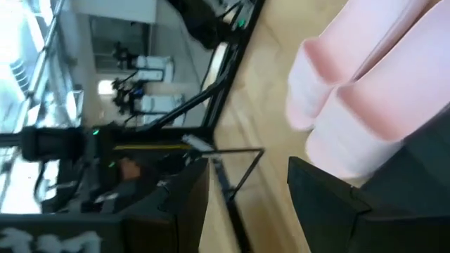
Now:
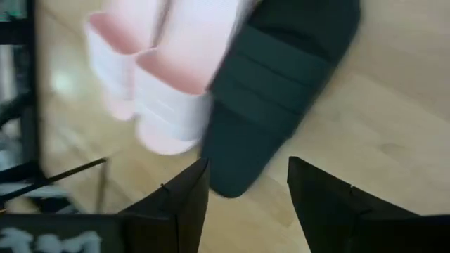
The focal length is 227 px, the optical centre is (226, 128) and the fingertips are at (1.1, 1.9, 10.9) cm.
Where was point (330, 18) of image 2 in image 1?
out of view
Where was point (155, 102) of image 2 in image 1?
[337, 130]
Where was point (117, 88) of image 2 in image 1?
[305, 104]
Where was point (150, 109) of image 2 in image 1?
[329, 133]
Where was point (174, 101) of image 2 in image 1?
[359, 138]
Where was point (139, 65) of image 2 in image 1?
[337, 95]
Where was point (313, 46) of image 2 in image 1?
out of view
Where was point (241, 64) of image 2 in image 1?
out of view
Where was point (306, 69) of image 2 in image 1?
out of view
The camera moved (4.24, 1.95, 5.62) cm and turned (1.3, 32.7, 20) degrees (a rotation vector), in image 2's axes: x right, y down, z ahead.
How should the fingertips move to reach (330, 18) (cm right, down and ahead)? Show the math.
In image 1: out of view, so can't triangulate
Depth: about 17.0 cm
Right of the camera: about 7.9 cm
Down from the camera: about -8.4 cm
Offset = (right, down, depth) - fingertips = (7.9, -8.4, 17.0) - (1.1, 1.9, 10.9) = (6.8, -10.3, 6.1) cm
Is that point where the fingertips would close? no
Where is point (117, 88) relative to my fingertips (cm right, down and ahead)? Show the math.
In image 1: (305, 104)
Lens distortion: small
Corrected for the turn = (305, 104) rotated by (-1.3, -32.7, -20) degrees = (162, 107)
Disparity in x = 162 - 117 = 45 px
Pixels from centre = 162 - 226 = -64 px
Depth = (focal length * move right - pixels from centre * move ahead) / disparity = (227 * 4.24 - (-64) * 5.62) / 45 = (962.48 - (-359.68)) / 45 = 1322.16 / 45 = 29.4 cm
Right of the camera = (x - centre x) * depth / focal length = (117 - 226) * 29.4 / 227 = -14.1 cm
Down from the camera = (y - centre y) * depth / focal length = (88 - 128) * 29.4 / 227 = -5.2 cm
Offset = (right, down, depth) - fingertips = (-14.1, -5.2, 29.4) - (1.1, 1.9, 10.9) = (-15.2, -7.1, 18.5) cm
Is that point where the fingertips would close? no
